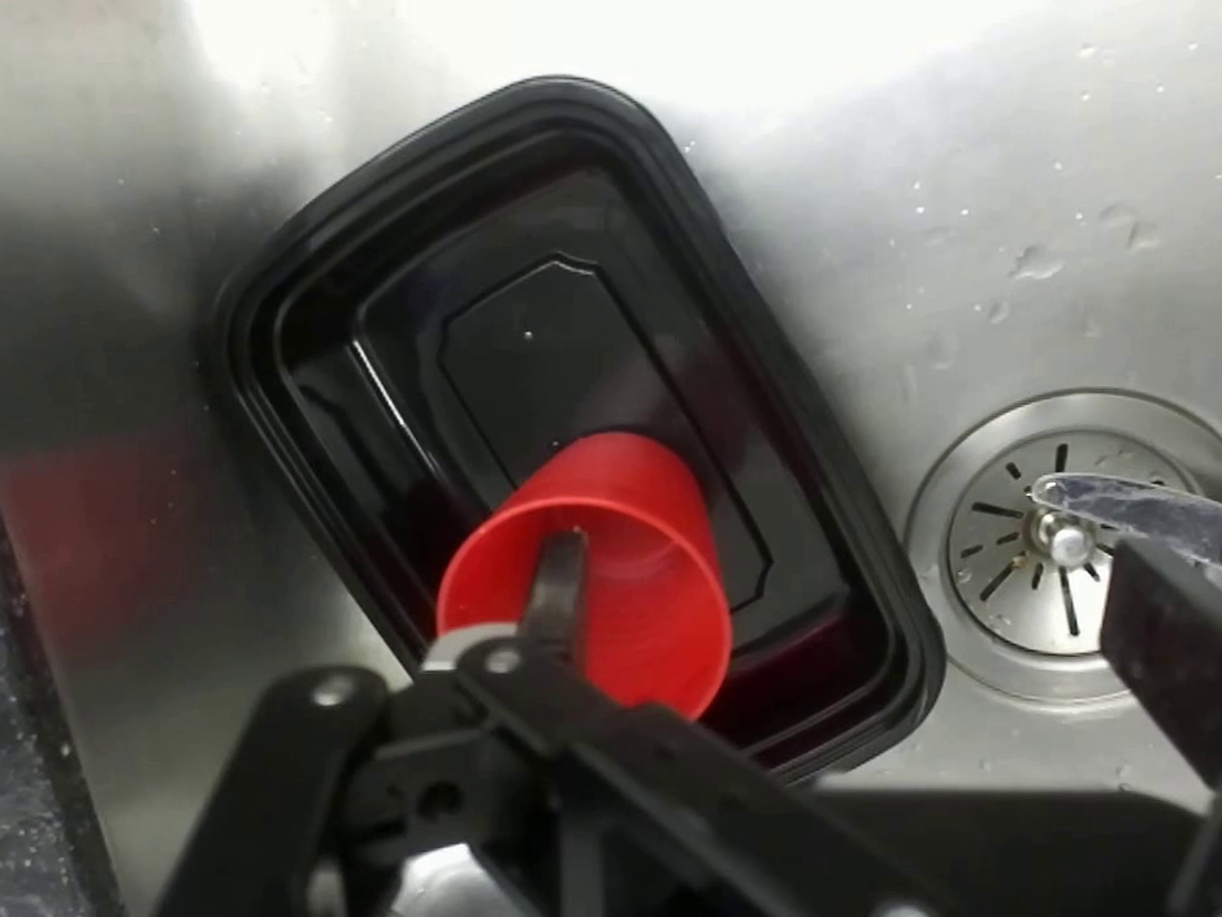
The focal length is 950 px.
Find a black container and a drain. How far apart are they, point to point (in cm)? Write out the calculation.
Black container: pixel (495, 307), depth ~ 30.1 cm
Drain: pixel (1009, 561), depth ~ 32.0 cm
Offset across the image ~ 18.7 cm
Depth offset = 32.0 - 30.1 = 1.9 cm
Distance = sqrt(offset across the image**2 + depth offset**2) = sqrt(18.7**2 + 1.9**2) = 18.8 cm
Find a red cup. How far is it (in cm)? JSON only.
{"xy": [616, 489], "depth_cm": 23.4}
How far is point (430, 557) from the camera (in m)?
0.31
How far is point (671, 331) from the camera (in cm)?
30.1
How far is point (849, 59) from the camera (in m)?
0.27
